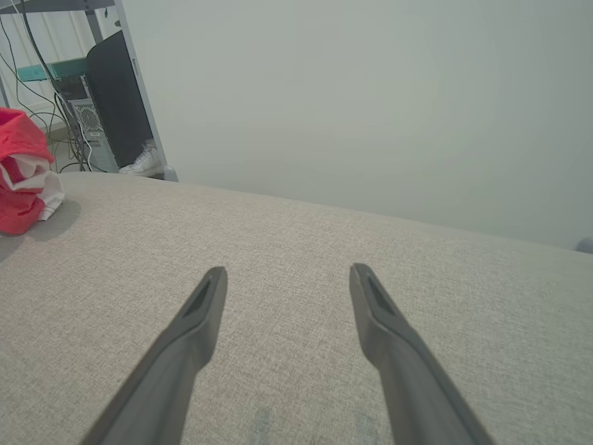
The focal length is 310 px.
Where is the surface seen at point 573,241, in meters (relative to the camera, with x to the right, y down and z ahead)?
(0.447, 0.030, 0.499)

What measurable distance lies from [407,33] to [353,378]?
0.48 m

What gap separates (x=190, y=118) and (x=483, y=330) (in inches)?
27.65

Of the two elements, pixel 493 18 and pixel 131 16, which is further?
pixel 131 16

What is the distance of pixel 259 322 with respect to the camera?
7.86 inches

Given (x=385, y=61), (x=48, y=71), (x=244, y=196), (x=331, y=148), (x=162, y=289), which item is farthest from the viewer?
(x=48, y=71)

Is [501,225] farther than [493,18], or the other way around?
[501,225]

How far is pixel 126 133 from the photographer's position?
117.7cm

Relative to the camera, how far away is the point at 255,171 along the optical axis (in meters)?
0.70

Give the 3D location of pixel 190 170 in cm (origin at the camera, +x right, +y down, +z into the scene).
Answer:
(-27.9, -13.6, 79.4)

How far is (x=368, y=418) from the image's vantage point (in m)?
0.15

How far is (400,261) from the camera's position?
0.26m

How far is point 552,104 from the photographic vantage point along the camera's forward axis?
0.42m

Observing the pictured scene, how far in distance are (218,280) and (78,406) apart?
0.444 feet

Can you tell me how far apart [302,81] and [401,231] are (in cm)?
37.4

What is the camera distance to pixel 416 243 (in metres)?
0.28

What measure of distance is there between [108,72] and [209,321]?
125.5 centimetres

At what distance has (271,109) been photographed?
0.61 metres

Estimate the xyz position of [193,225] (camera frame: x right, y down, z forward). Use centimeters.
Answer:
(-10.7, 0.4, 31.5)

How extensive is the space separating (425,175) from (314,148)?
0.21m

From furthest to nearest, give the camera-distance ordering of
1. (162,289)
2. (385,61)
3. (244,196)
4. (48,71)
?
(48,71) > (385,61) > (244,196) > (162,289)

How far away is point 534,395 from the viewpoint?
0.515 feet

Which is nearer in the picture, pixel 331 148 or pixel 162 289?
pixel 162 289
